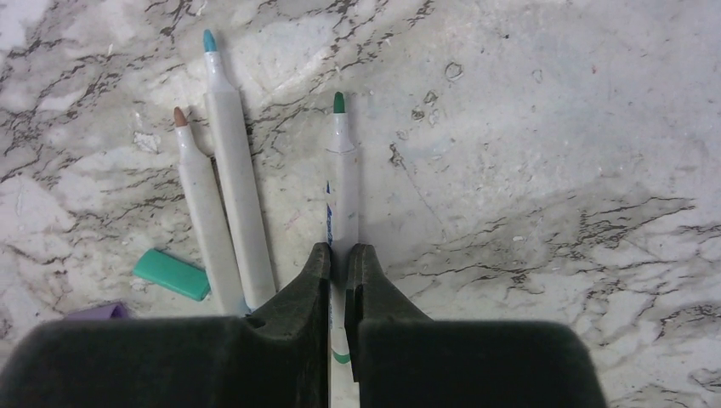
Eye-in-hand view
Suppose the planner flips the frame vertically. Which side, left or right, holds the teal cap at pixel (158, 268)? Left.
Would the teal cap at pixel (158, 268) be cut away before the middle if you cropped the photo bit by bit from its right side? No.
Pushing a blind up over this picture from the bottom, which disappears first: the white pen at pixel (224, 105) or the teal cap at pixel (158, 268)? The teal cap.
